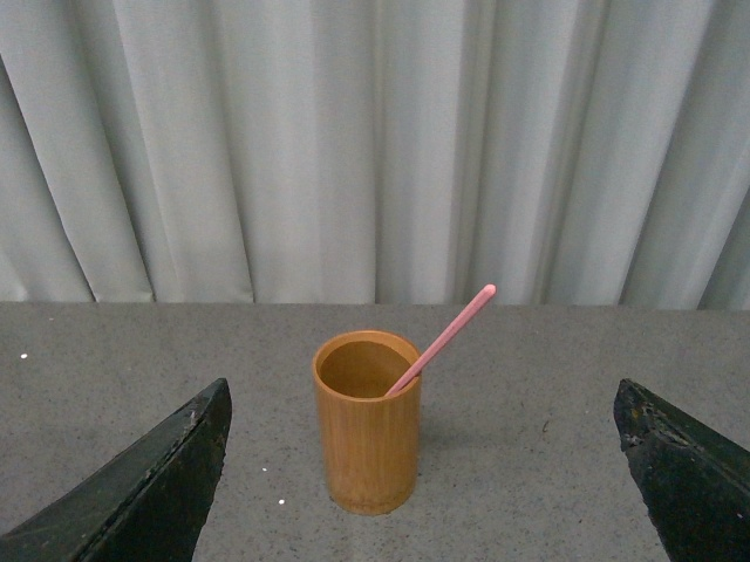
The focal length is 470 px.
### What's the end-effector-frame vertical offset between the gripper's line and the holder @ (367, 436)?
Down: 188 mm.

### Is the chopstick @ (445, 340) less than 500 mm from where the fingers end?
Yes.

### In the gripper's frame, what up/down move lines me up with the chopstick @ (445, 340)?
Down: 111 mm.

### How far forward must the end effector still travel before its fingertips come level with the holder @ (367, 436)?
157 mm.

